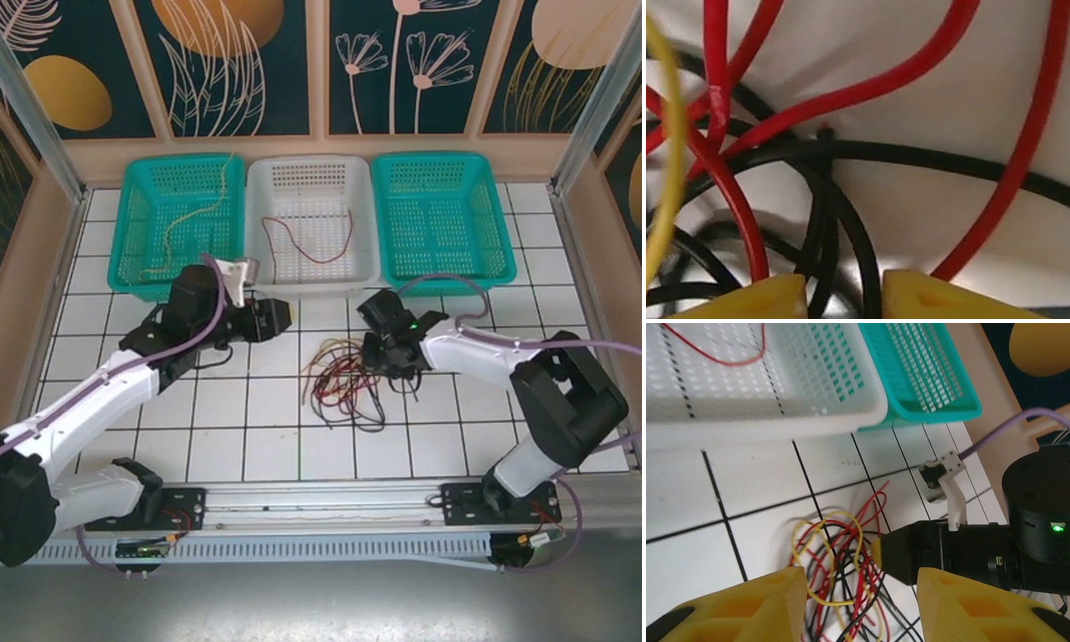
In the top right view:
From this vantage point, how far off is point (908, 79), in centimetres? approximately 9.6 cm
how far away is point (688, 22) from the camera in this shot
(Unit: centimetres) approximately 10.5 cm
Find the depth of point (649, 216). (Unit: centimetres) approximately 11.4 cm
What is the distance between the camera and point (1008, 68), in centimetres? approximately 9.5 cm
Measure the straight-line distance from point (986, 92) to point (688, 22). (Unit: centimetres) approximately 5.6 cm
